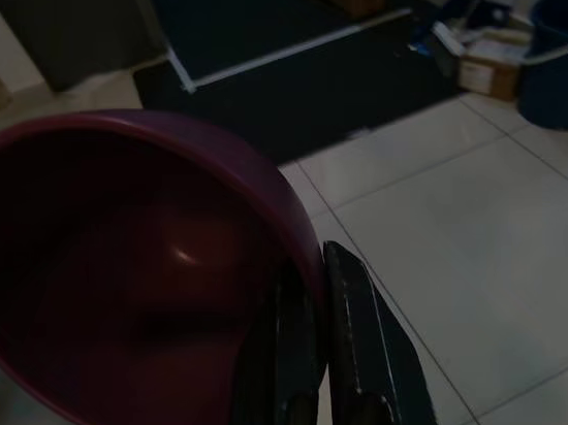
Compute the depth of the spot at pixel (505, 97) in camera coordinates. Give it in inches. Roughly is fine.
I'd say 50 inches.

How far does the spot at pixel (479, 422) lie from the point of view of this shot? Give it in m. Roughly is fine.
About 0.75 meters.

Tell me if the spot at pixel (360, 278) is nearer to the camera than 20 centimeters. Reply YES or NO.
YES

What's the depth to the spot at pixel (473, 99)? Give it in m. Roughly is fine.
The spot at pixel (473, 99) sits about 1.26 meters away.

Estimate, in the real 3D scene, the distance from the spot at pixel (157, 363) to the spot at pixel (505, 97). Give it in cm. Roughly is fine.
About 139 centimeters apart.

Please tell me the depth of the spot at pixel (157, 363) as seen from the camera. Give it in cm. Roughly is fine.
Maybe 12 centimeters.

